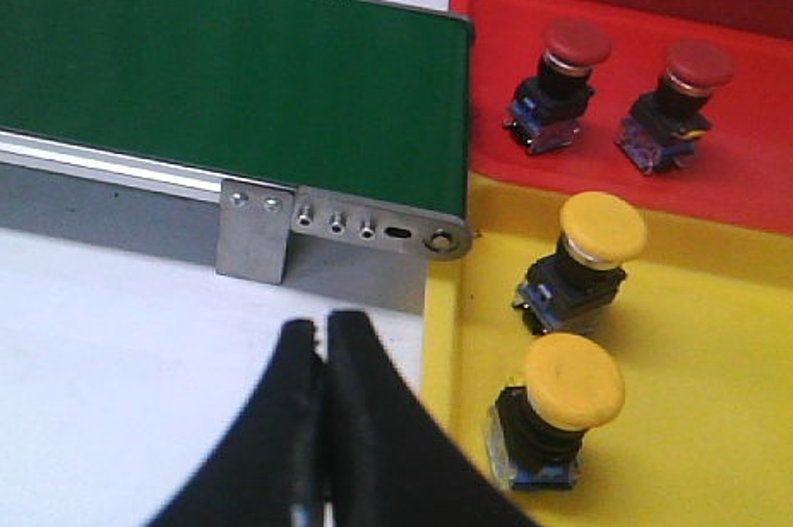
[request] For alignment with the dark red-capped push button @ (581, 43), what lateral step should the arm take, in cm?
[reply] right 13.7 cm
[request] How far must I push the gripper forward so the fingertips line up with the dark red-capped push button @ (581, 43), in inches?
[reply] 13.9 in
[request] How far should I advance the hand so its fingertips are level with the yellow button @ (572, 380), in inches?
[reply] 6.5 in
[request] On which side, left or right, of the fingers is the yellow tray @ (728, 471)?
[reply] right
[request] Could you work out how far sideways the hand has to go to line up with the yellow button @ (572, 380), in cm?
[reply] right 8.9 cm
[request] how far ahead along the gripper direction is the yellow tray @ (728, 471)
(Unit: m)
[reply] 0.205 m
